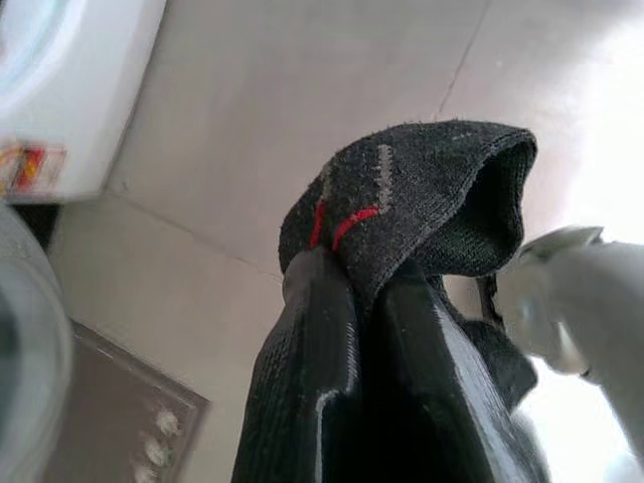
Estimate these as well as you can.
The camera's distance to the black sock near x=422, y=196 comes out to 8.2 cm.
The camera's distance to the point at x=337, y=72 comes out to 67.5 cm.
The camera's distance to the point at x=311, y=17 comes out to 67.3 cm.
The camera's distance to the point at x=416, y=138 comes out to 9.3 cm.
The camera's distance to the point at x=127, y=122 comes out to 76.0 cm.
The camera's distance to the point at x=75, y=127 comes out to 62.3 cm.
